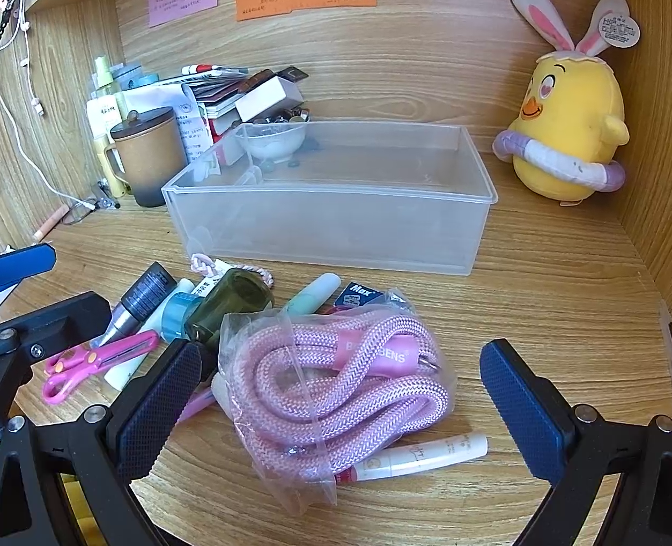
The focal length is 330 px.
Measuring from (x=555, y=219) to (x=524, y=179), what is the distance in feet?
0.185

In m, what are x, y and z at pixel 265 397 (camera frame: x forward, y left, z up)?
(0.132, 0.030, -0.053)

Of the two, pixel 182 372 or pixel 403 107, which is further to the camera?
pixel 403 107

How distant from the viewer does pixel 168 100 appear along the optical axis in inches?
13.69

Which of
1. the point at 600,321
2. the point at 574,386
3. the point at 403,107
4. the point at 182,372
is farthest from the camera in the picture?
the point at 403,107

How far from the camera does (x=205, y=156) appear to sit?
11.36 inches

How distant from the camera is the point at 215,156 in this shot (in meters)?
0.307

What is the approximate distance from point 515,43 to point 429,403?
1.436ft

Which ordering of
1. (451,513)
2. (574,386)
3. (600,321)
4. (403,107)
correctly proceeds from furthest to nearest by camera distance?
1. (403,107)
2. (600,321)
3. (574,386)
4. (451,513)

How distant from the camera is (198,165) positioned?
0.281 metres

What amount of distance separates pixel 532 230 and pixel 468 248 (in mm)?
117

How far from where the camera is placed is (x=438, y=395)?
6.06 inches

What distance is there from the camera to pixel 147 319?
22.5cm

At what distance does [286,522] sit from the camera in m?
0.131

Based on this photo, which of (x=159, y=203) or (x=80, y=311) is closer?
(x=80, y=311)

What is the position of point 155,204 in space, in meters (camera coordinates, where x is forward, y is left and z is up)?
(0.378, 0.234, 0.086)

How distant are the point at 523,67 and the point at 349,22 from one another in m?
0.243

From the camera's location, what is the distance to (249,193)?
0.231m

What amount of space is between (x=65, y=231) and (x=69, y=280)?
0.147m

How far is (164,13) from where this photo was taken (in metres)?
0.369

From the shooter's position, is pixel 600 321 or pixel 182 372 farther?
pixel 600 321

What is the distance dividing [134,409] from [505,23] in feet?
1.641

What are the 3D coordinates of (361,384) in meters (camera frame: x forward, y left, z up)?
(0.154, -0.012, -0.054)
